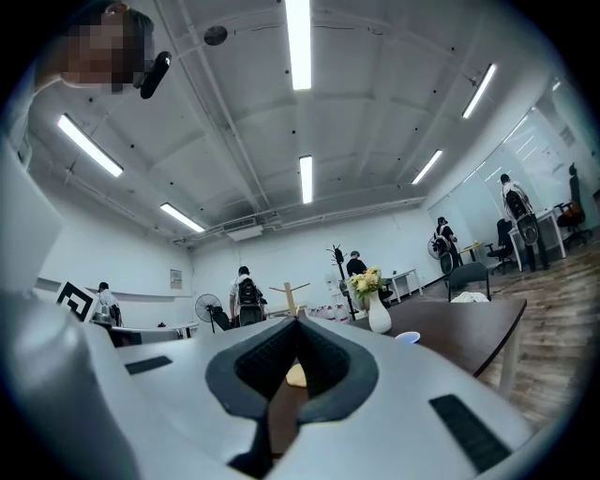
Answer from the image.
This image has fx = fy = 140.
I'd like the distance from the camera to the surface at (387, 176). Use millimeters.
3971 mm

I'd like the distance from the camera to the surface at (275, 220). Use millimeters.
3653 mm

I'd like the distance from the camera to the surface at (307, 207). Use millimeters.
4093 mm

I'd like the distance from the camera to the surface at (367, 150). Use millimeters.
2755 mm

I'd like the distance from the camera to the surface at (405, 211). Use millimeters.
4053 mm

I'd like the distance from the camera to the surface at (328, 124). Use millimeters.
2152 mm

